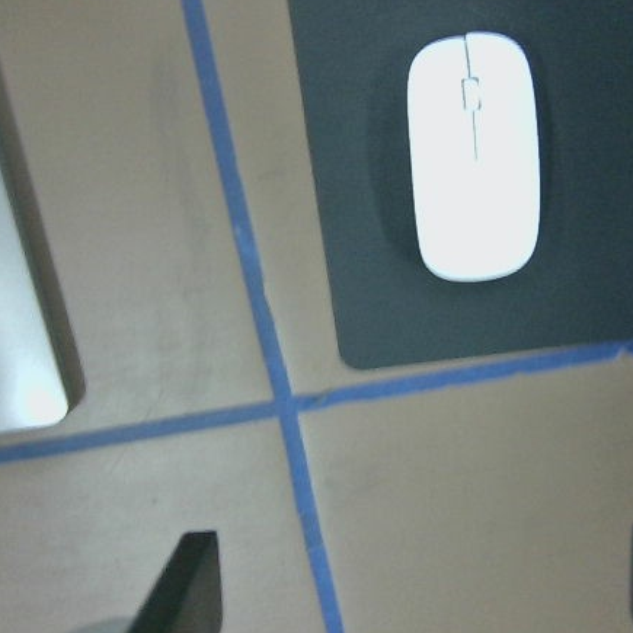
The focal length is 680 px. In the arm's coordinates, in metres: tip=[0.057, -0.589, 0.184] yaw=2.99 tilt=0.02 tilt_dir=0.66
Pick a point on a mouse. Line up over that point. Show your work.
Mouse: pixel (473, 134)
Going straight down, the gripper lands at: (401, 362)
Error right in the image ≈ 0.034 m
Error up in the image ≈ 0.111 m
Image right, in the arm's axes = (cos(yaw), sin(yaw)) = (cos(2.99), sin(2.99)) = (-0.989, 0.151)
Image up, in the arm's axes = (-sin(yaw), cos(yaw)) = (-0.151, -0.989)
Move = error right × image right + error up × image up = 0.034 × (-0.989, 0.151) + 0.111 × (-0.151, -0.989) = (-0.050, -0.105) m
Target = tip + move = (0.057, -0.589) + (-0.050, -0.105) = (0.007, -0.694) m
Distance to move = √((-0.050)² + (-0.105)²) = 0.116 m
Already lined up (within 0.02 m)? 0.116 ≥ 0.02, so no
